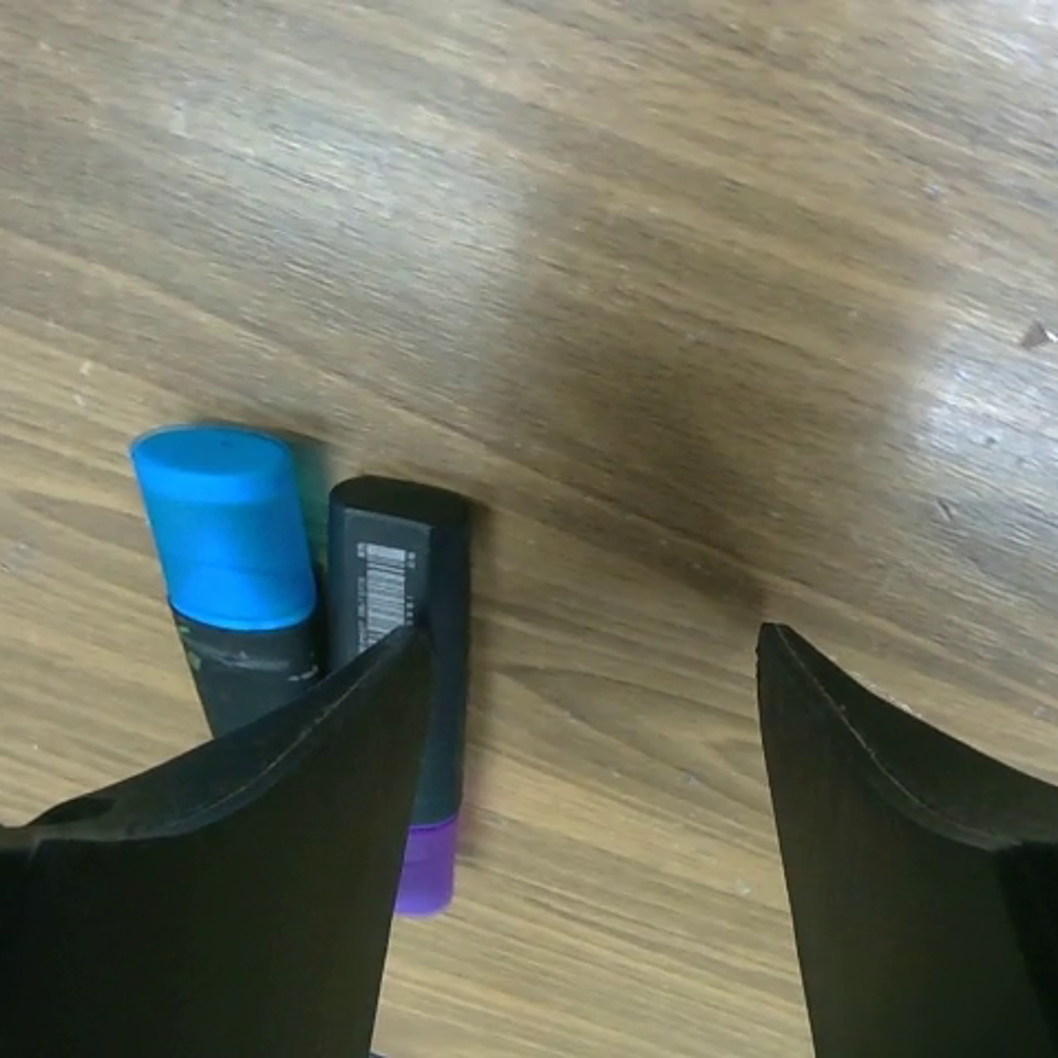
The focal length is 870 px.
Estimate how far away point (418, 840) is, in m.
0.180
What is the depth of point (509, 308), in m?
0.131
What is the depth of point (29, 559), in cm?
17.5
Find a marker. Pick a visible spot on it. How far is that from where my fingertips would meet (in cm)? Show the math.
Where the fingertips would meet: at (591, 647), depth ≈ 14.9 cm
Marker: at (215, 482), depth ≈ 13.8 cm
Forward = object depth − fingertip depth = 13.8 − 14.9 = -1.1 cm
Right of the fingertips ≈ -6.0 cm
Down from the fingertips ≈ -2.8 cm
Total distance = √(forward² + right² + down²) = √((-1.1)² + (-6.0)² + (-2.8)²) = 6.7 cm
